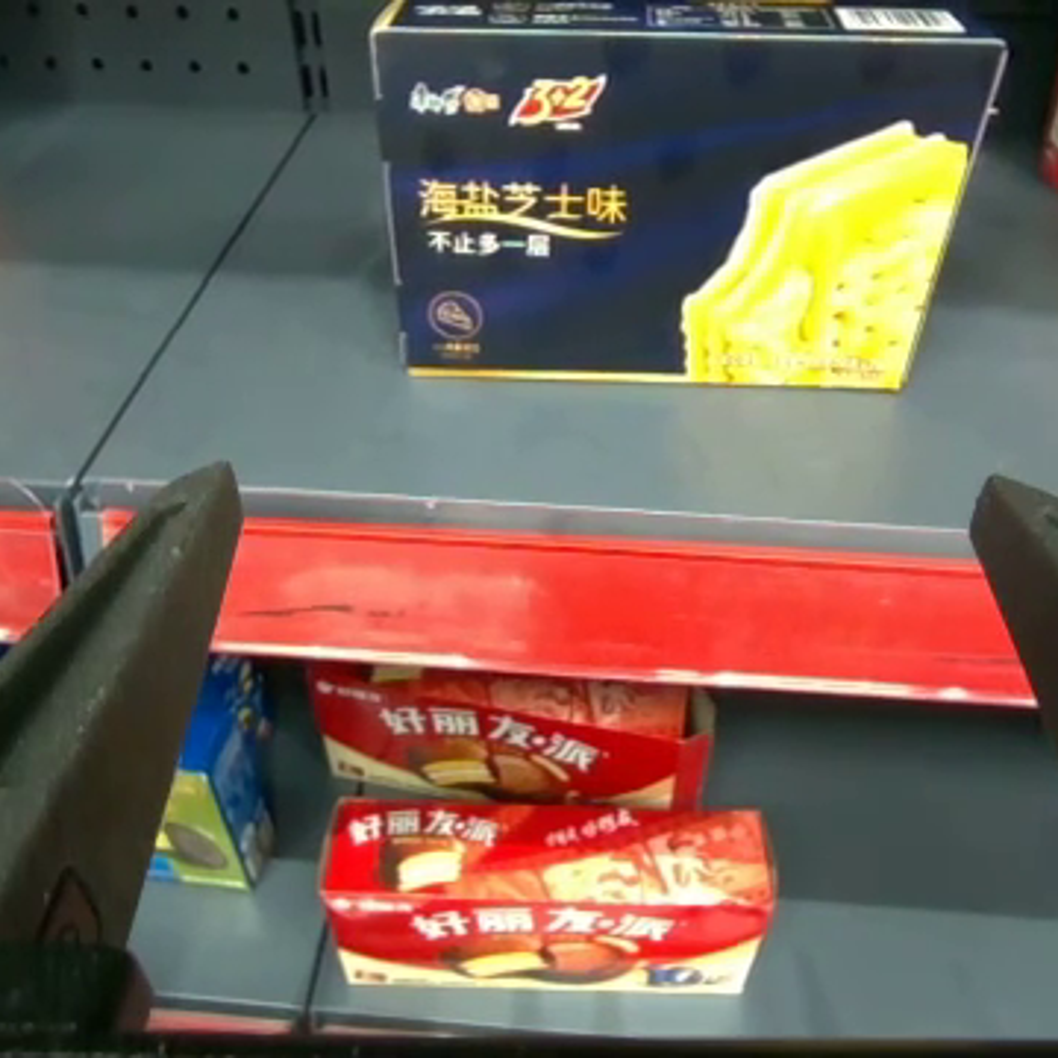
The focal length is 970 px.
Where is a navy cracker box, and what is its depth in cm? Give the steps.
Pixel: (683, 192)
Edges: (386, 179), (959, 200)
Size in pixels = sqrt((959 - 386)**2 + (200 - 179)**2) = 573 px
Actual size ~ 16.7 cm
Distance from the camera = focal length * actual size / size in pixels = 970 * 16.7 / 573 = 28.3 cm
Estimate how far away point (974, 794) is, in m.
0.659
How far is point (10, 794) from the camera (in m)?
0.073
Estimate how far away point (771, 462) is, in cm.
29.3
